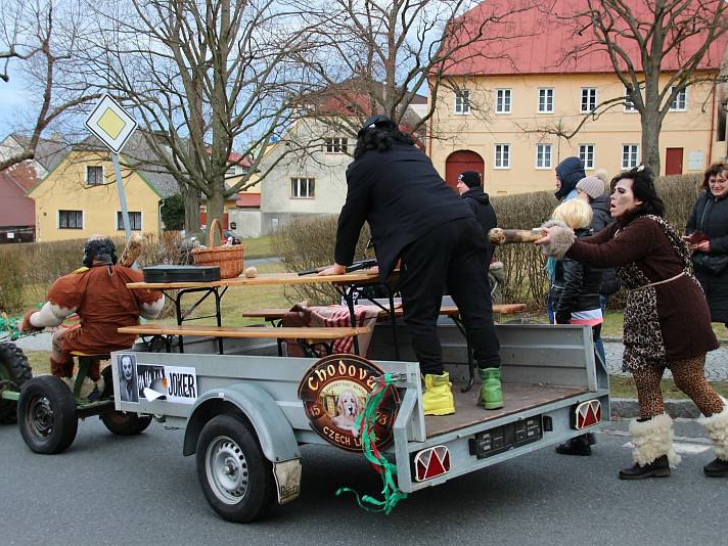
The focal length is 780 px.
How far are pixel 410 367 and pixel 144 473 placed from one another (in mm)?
2867

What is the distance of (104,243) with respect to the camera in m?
6.35

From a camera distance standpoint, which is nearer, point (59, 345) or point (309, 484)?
point (309, 484)

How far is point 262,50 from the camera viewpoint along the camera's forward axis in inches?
835

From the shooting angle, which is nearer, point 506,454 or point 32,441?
point 506,454

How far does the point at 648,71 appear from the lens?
21.5 metres

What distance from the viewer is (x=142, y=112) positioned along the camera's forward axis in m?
24.1

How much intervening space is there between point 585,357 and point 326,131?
1982 centimetres

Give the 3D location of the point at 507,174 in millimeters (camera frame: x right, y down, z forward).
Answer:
(8756, -6015, 47808)

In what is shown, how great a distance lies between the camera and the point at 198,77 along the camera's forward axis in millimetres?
22563

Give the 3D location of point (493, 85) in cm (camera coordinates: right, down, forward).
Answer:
(777, -1127, 4711)

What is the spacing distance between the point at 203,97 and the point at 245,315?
18788 mm

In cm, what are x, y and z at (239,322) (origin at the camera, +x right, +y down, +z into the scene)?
(-214, 85, 1348)

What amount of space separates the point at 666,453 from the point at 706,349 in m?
0.71

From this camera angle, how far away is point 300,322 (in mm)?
5884

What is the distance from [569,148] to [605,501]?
1750 inches

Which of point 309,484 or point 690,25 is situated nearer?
point 309,484

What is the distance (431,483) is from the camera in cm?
371

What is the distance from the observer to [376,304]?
18.3ft

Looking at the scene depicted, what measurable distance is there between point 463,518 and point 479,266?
143 cm

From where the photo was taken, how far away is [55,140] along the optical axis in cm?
2601

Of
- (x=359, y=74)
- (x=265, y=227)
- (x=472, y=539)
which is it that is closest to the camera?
(x=472, y=539)

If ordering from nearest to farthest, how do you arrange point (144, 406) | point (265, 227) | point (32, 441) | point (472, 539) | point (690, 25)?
point (472, 539), point (144, 406), point (32, 441), point (690, 25), point (265, 227)
